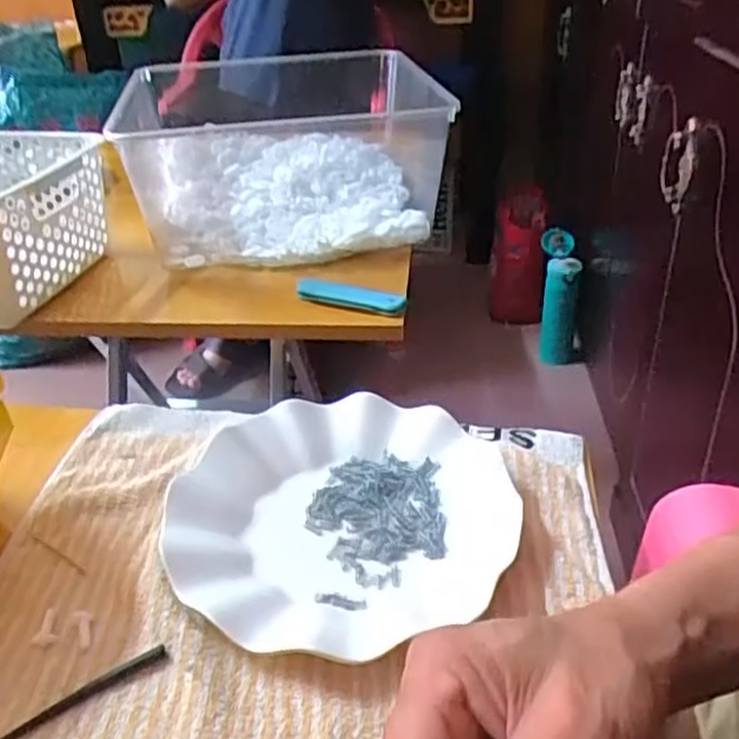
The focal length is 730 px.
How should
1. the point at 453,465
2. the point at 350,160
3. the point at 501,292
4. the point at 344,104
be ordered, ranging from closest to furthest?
the point at 453,465
the point at 350,160
the point at 344,104
the point at 501,292

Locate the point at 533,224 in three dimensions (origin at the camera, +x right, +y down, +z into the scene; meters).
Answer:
(0.366, -0.325, 1.630)

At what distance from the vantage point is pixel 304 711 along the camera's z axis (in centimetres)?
31.0

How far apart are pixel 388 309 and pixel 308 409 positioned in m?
0.180

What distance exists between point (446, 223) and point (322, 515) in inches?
64.83

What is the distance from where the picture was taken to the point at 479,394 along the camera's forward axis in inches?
59.49

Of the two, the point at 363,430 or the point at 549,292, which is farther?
the point at 549,292

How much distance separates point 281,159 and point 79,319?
0.296 meters

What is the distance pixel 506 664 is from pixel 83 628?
217mm

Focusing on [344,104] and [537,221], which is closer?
[344,104]

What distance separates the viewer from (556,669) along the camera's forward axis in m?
0.237

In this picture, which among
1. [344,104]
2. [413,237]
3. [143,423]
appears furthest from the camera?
[344,104]

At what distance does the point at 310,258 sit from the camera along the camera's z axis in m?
0.690

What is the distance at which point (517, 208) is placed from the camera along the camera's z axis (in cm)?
165.1

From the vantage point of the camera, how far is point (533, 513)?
408 mm

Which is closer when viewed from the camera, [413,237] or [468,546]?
[468,546]

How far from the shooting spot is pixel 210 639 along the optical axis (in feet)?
1.109

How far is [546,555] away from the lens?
37.5 centimetres

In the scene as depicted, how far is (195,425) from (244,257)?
0.255m

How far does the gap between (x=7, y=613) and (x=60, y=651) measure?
42 mm

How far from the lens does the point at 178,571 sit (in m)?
0.353

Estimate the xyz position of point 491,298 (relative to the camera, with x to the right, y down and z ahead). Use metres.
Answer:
(0.275, -0.161, 1.647)

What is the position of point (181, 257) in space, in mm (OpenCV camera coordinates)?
(-178, -106, 691)
